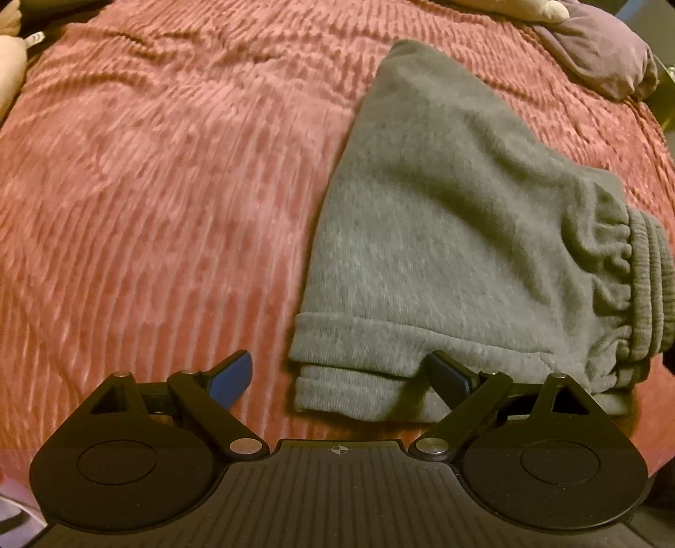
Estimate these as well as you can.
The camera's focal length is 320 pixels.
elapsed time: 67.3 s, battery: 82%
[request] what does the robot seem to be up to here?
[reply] it looks like it's folding or handling a piece of clothing.
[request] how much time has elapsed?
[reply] 67.3 seconds have elapsed.
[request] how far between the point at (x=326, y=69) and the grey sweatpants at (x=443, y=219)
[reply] Roughly 0.202 meters
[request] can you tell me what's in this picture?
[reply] a black gripper is in front of a grey garment that's lying folded on a pinkish-orange ribbed cover, with some soft items near the top edges.
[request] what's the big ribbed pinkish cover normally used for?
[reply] covering a bed
